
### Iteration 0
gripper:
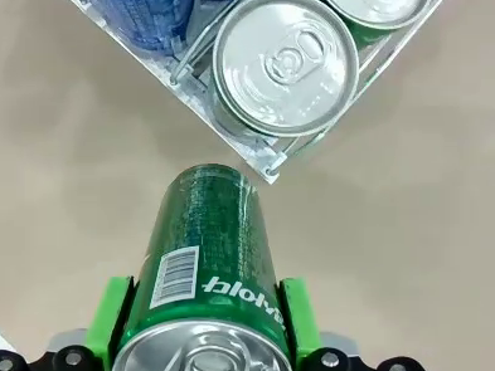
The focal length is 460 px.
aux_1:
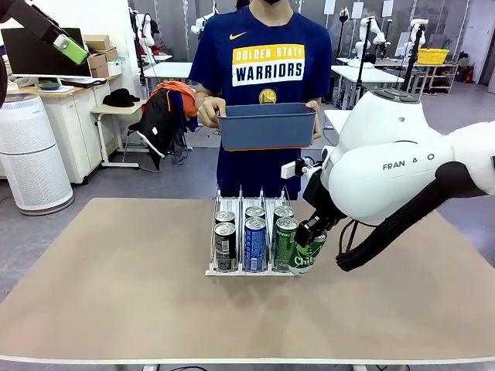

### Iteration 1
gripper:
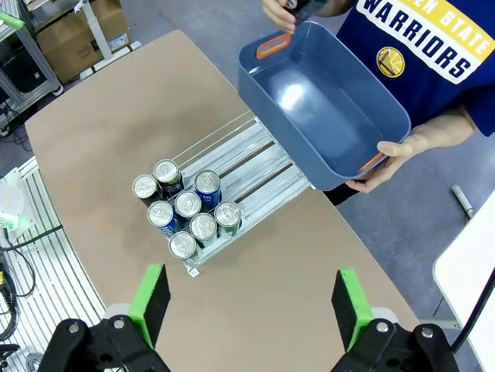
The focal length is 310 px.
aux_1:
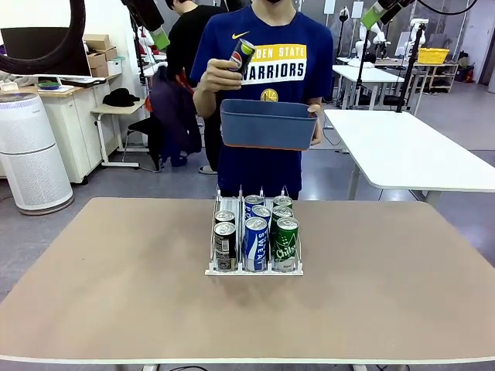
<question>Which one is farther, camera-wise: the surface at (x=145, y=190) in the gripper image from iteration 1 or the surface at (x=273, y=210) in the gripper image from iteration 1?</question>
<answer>The surface at (x=273, y=210) in the gripper image from iteration 1</answer>
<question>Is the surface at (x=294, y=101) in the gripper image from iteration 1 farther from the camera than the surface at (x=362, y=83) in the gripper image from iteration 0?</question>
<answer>Yes</answer>
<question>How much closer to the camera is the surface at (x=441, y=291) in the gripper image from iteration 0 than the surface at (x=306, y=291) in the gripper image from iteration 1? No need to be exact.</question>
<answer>36 cm</answer>
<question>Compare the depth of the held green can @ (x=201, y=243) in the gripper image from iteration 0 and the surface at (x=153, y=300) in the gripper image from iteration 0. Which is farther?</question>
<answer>The held green can @ (x=201, y=243) in the gripper image from iteration 0</answer>
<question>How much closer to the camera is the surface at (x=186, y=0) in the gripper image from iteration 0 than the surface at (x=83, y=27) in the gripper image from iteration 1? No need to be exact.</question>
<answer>140 cm</answer>
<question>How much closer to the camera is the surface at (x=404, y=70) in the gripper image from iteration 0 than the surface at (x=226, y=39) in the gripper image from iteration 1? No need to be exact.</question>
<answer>170 cm</answer>
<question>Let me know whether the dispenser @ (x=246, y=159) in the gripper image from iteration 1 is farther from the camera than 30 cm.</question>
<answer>Yes</answer>
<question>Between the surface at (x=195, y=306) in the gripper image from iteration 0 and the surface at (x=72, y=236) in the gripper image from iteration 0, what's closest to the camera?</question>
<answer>The surface at (x=195, y=306) in the gripper image from iteration 0</answer>
